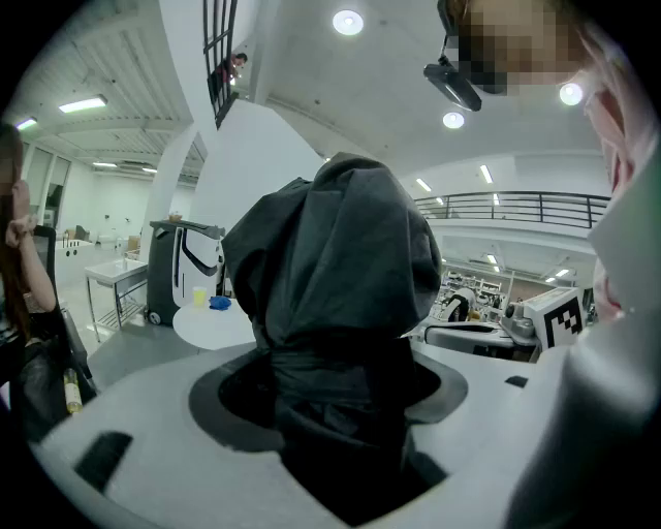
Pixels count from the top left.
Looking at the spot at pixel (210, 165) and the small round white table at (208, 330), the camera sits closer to the small round white table at (208, 330).
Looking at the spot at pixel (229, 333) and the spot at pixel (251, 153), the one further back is the spot at pixel (251, 153).
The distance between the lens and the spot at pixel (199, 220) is 2.1 m.
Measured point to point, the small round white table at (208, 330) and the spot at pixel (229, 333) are 0.1 m apart.
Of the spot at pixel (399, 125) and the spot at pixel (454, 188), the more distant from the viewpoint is the spot at pixel (454, 188).
